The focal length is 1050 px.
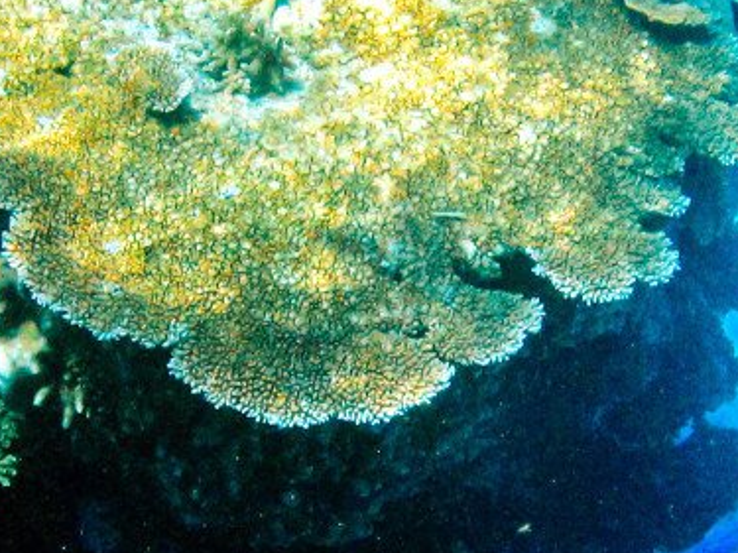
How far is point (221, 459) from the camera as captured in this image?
12.1ft

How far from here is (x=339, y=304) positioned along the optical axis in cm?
350

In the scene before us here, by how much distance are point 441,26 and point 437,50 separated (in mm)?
125

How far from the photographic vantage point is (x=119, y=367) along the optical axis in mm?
3524

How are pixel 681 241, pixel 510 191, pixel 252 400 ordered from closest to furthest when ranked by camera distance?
pixel 252 400 → pixel 510 191 → pixel 681 241

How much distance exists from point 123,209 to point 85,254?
0.73 feet

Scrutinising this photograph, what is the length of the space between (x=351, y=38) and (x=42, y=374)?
1.78 metres

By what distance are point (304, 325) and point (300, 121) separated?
88 centimetres

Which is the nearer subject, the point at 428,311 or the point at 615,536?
the point at 428,311

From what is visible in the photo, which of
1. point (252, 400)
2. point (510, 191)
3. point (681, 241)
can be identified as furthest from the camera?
point (681, 241)

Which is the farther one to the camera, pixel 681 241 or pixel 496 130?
pixel 681 241

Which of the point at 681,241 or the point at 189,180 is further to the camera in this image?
the point at 681,241

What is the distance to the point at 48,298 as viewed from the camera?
321 cm

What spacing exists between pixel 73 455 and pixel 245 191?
1.19 metres

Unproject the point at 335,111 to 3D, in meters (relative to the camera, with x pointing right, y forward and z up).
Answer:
(-0.13, 3.95, 0.61)

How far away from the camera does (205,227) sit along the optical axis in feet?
11.5

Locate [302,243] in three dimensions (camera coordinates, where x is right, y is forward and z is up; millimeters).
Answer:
(-233, 3569, 112)

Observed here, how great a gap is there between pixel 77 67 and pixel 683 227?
287cm

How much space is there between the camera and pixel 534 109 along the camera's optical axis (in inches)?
161

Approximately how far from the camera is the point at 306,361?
11.1 ft

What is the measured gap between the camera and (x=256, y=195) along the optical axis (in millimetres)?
3637

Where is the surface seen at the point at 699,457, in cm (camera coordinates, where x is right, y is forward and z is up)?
(189, 619, -105)

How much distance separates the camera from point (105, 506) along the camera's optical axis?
399cm
